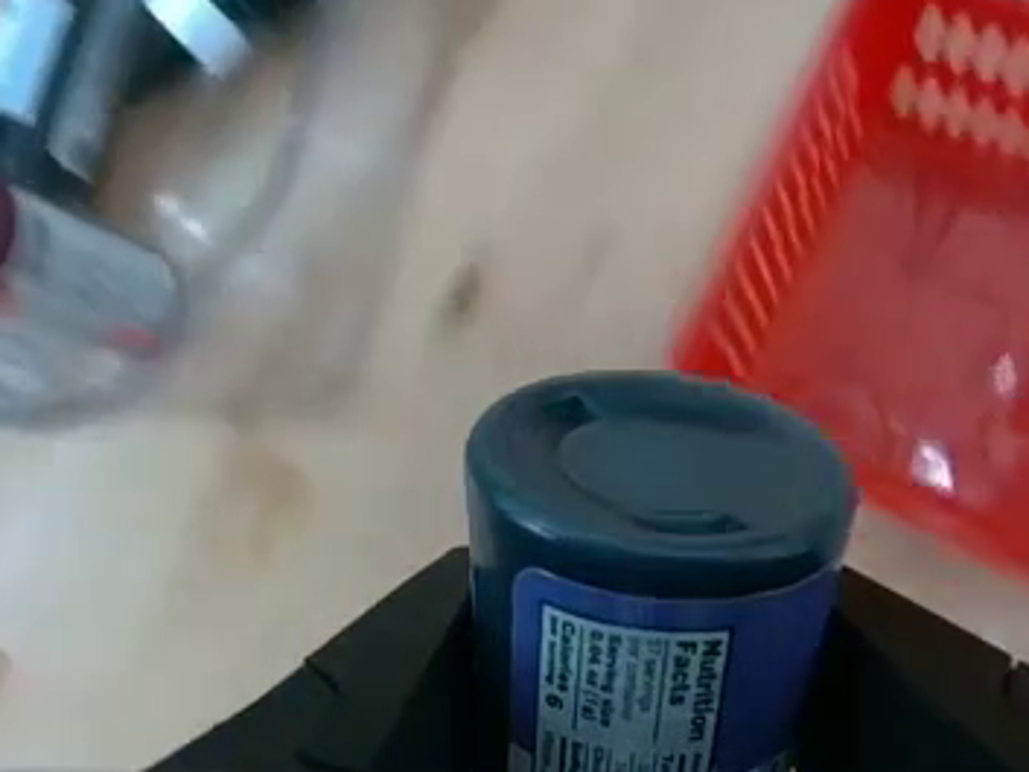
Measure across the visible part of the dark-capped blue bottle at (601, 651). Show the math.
Real size ≈ 2.9 cm
Endpoints: (476, 651), (820, 651)
Apparent size = 820 - 476 = 344 px
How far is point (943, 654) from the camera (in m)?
0.077
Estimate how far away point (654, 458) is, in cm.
8.3
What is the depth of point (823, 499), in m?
0.078
